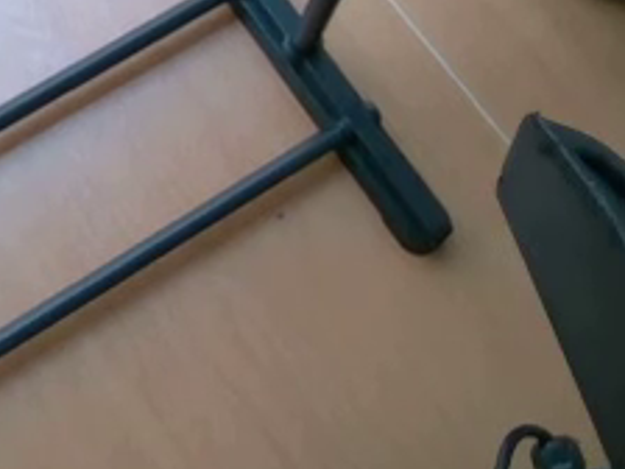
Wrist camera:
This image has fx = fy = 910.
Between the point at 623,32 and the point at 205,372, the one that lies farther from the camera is the point at 623,32.
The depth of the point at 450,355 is 79.0 cm.
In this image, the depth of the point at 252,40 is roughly 81.8 cm.
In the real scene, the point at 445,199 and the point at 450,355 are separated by 13.3 cm, point to point.
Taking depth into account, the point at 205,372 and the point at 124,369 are 6.5 cm apart.
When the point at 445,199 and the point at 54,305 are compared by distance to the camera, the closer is the point at 54,305.
